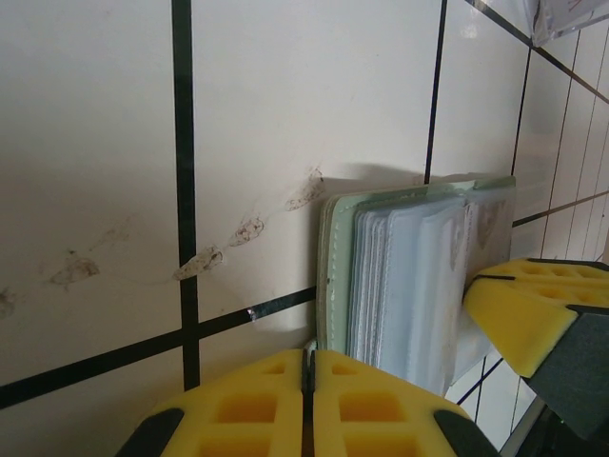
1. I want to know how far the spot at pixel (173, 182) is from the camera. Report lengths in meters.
Its depth is about 0.074 m.
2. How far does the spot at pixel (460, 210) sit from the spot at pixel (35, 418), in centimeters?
It comes to 13.1 cm.
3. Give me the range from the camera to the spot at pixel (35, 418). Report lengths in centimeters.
About 6.4 cm from the camera.
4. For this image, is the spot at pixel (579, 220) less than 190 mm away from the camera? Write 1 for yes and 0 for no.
0
